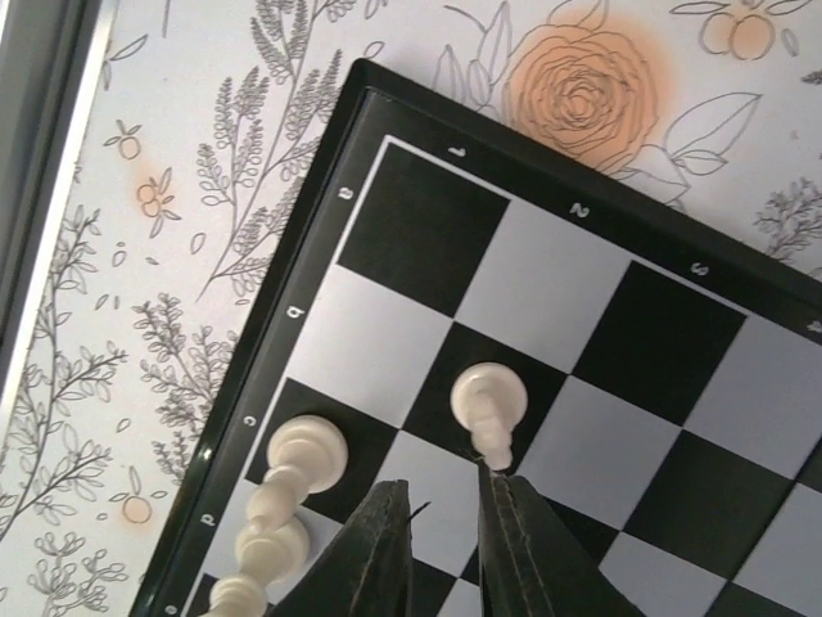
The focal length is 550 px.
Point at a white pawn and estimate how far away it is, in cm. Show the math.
Position in the image: (489, 399)
Edge pixels: (451, 404), (518, 422)
Span in the image = √((518 - 451)² + (422 - 404)²) = 69 px
Physical span ≈ 1.7 cm
Depth = focal length × physical span / span in the image = 550 × 1.7 / 69 = 13.6 cm
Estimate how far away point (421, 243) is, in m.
0.13
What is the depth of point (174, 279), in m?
0.15
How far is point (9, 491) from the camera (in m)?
0.17
